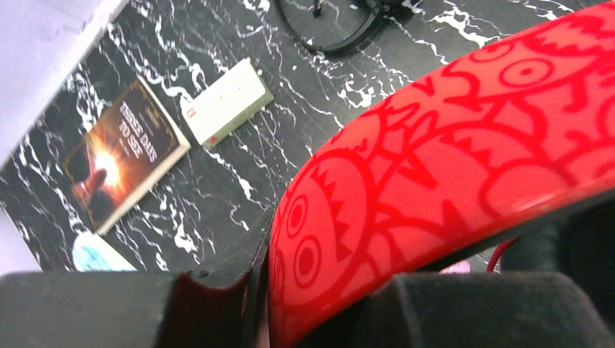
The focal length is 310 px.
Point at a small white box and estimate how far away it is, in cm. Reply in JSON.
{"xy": [238, 94], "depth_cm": 39.0}
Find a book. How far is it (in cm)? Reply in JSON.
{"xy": [133, 145], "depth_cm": 46.4}
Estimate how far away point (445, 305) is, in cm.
3.2
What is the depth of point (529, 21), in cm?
32.9
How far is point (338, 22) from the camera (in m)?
0.389
